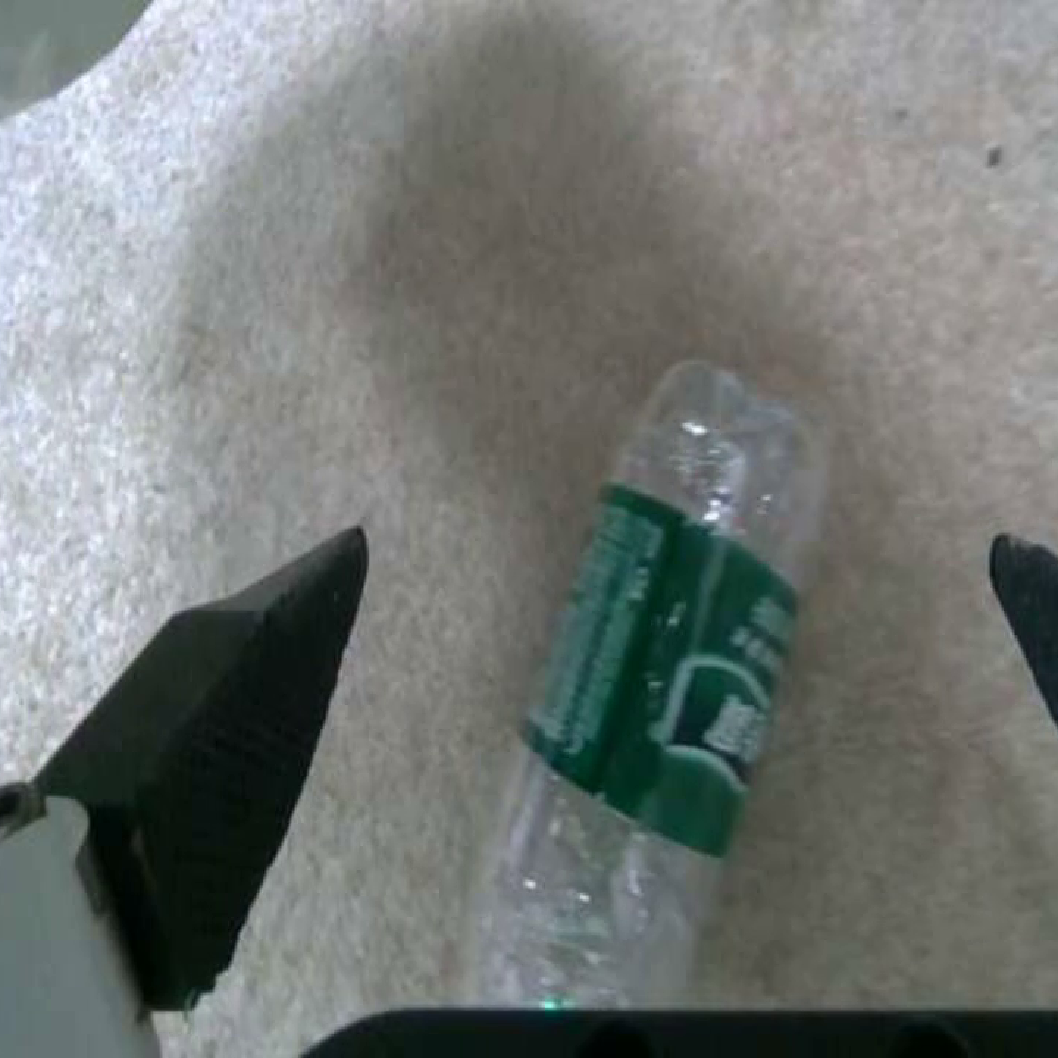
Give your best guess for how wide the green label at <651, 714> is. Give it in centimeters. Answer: 5.1 cm, roughly.
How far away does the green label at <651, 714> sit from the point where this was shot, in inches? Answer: It's roughly 6.4 in from the lens.
